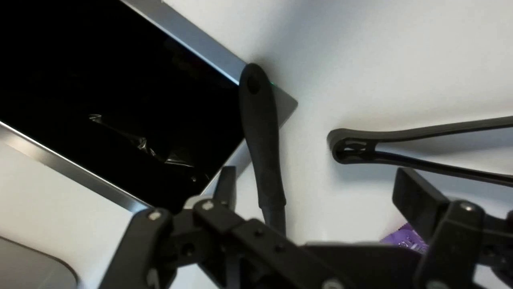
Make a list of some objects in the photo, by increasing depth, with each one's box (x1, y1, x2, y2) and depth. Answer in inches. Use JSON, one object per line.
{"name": "black utensil handle", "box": [239, 63, 286, 233], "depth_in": 9.0}
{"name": "black tray", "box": [0, 0, 243, 213], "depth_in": 9.4}
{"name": "black tongs", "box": [327, 116, 513, 187], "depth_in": 9.5}
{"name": "black utensil handle", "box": [327, 116, 513, 149], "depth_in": 9.6}
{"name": "black utensil handle", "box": [337, 151, 513, 187], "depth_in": 9.6}
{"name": "gray metallic device", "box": [0, 237, 77, 289], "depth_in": 12.2}

